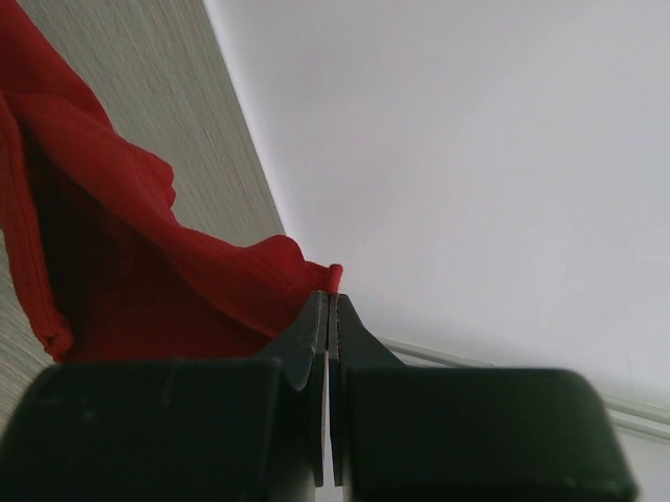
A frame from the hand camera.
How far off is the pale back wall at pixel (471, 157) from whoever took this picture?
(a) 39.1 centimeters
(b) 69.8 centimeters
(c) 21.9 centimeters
(a) 39.1 centimeters
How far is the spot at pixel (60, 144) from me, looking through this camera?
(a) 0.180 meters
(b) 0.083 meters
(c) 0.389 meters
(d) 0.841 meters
(a) 0.180 meters
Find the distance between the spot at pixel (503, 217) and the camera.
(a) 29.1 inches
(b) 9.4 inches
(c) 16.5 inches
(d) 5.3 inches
(c) 16.5 inches
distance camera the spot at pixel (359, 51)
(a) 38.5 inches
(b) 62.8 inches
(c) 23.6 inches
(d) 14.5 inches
(d) 14.5 inches
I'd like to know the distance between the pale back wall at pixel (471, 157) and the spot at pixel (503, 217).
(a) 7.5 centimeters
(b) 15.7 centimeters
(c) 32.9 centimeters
(a) 7.5 centimeters
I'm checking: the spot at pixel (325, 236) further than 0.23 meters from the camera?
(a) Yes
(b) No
(a) Yes
